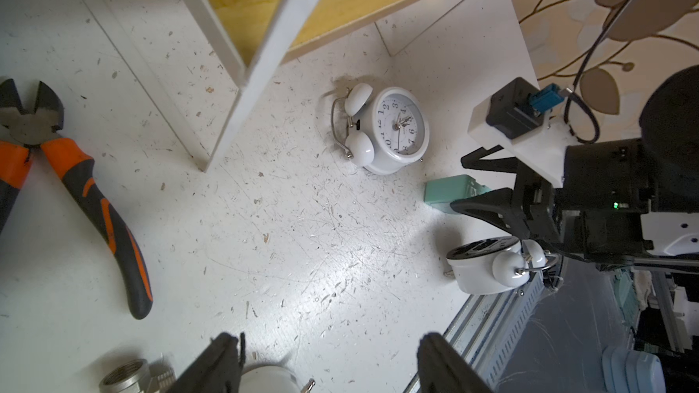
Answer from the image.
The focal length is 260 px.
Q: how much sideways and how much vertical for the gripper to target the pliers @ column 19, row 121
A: 185 millimetres to the left and 55 millimetres up.
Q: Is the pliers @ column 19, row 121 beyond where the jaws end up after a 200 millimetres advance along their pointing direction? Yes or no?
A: No.
